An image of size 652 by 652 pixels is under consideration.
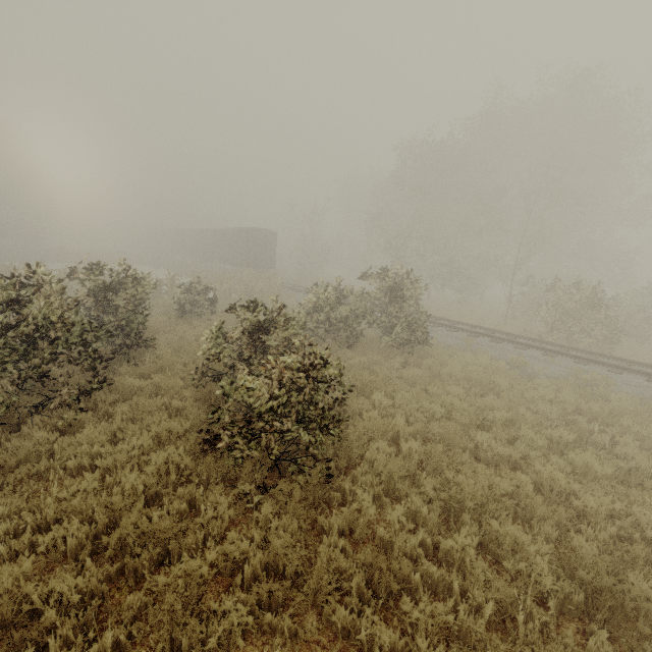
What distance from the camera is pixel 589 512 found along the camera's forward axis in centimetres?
502

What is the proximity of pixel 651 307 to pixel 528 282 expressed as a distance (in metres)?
6.55

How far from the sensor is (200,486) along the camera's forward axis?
16.9 feet

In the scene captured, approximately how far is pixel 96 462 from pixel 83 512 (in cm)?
107

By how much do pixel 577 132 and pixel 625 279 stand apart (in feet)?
42.9

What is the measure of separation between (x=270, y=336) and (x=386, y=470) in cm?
371

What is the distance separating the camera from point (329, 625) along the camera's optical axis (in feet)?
11.5

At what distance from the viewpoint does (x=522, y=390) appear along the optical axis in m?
9.60

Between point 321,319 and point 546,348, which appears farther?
point 546,348

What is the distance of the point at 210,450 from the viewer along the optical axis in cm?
546

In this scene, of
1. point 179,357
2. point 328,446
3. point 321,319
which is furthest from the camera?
point 321,319

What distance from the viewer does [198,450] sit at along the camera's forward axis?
5492mm

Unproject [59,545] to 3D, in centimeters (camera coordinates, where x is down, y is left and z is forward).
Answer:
(280, 340, 416)

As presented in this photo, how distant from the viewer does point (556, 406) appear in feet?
28.6

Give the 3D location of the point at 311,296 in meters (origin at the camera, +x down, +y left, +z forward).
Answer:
(-1.19, 0.60, 13.35)

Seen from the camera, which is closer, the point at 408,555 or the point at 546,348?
the point at 408,555

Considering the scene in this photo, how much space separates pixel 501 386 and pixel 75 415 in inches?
419

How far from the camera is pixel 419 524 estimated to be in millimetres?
4684

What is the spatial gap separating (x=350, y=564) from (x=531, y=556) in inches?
87.1

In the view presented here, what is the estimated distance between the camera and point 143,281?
33.6 feet

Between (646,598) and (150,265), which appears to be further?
(150,265)

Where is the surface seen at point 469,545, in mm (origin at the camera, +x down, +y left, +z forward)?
(2938, -1916, 4363)

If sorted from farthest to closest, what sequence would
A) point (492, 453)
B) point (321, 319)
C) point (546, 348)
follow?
1. point (546, 348)
2. point (321, 319)
3. point (492, 453)
